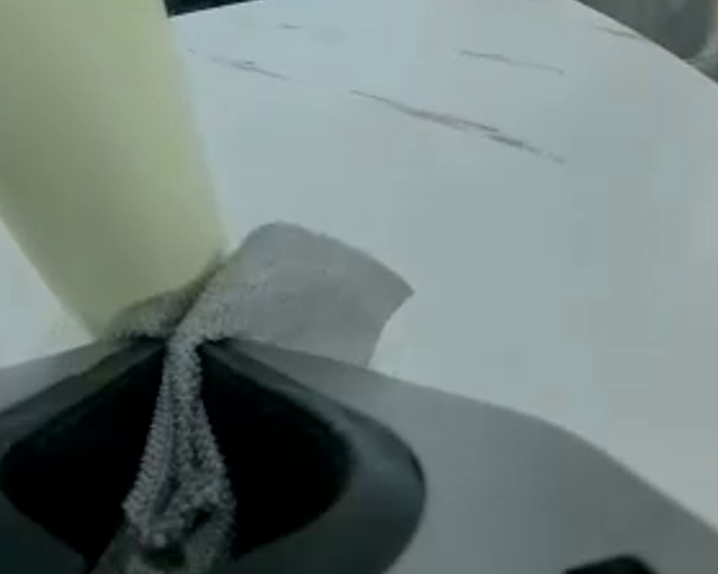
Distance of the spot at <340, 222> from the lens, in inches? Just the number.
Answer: 8.0
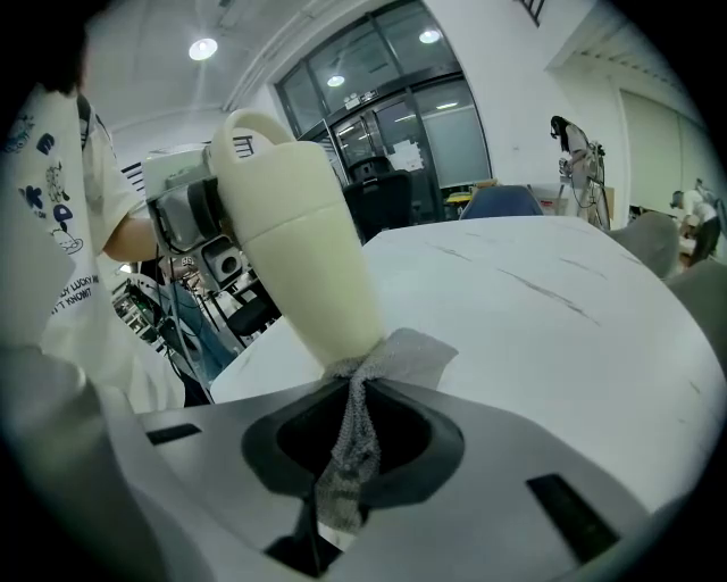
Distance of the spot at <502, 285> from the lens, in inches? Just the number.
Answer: 7.7
